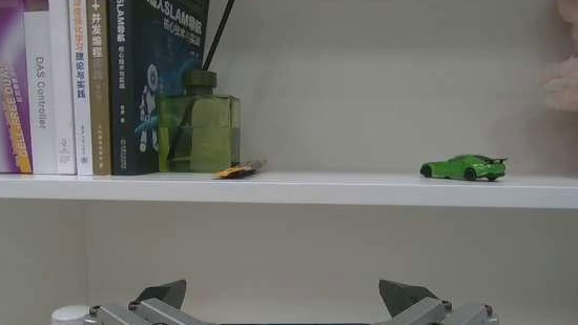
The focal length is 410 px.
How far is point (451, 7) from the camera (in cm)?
54.9
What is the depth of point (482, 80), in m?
0.557
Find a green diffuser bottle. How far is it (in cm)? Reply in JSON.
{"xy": [199, 123], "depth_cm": 47.1}
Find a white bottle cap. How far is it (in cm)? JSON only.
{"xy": [67, 318], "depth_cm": 41.9}
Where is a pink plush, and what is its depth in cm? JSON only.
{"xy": [570, 81], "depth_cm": 45.3}
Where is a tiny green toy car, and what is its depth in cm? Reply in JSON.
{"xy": [469, 166], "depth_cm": 38.5}
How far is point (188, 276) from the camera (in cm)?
63.1
